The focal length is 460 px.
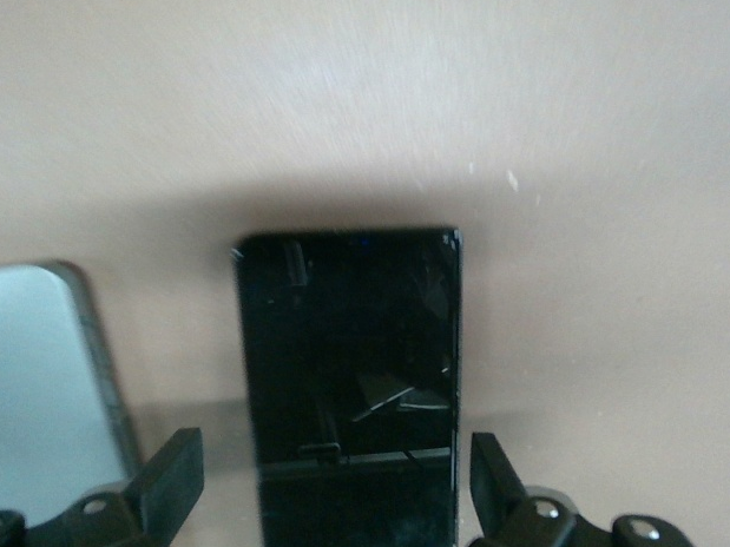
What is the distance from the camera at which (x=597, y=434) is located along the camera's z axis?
16.7cm

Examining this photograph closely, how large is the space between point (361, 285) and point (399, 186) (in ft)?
0.113

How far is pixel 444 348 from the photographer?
14.7 cm

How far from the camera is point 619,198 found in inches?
5.79

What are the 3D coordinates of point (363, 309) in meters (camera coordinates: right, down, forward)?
(0.000, 0.011, 0.144)

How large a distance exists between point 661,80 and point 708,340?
0.090 m

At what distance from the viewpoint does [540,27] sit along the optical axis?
5.35 inches

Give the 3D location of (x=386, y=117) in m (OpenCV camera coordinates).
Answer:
(0.007, -0.049, 0.143)

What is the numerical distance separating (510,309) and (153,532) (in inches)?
4.89

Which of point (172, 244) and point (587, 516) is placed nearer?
point (172, 244)

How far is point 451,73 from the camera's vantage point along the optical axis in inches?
5.49

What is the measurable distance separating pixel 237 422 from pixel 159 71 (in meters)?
0.121

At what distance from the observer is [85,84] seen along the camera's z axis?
14.2 cm

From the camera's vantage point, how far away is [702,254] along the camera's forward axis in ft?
0.495

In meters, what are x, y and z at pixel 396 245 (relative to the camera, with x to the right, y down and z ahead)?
(0.010, -0.008, 0.140)

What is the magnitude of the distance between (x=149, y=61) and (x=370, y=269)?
0.305 feet

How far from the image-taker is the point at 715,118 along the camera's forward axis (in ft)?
0.463

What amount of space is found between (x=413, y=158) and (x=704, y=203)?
0.319 ft

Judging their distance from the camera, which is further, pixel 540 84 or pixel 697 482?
pixel 697 482

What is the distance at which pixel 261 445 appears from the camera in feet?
0.506
